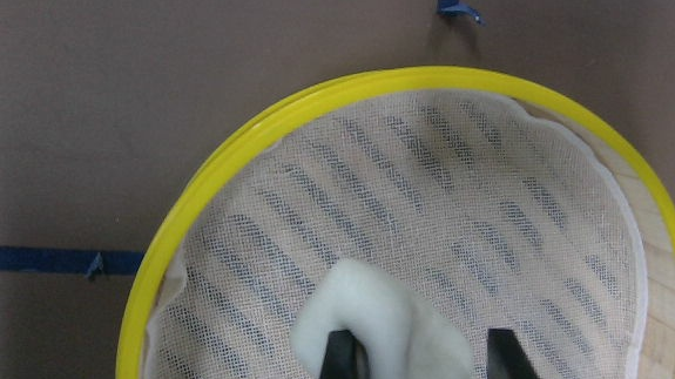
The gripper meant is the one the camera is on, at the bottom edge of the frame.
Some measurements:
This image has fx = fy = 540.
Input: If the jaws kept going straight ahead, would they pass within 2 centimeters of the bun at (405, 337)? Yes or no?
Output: yes
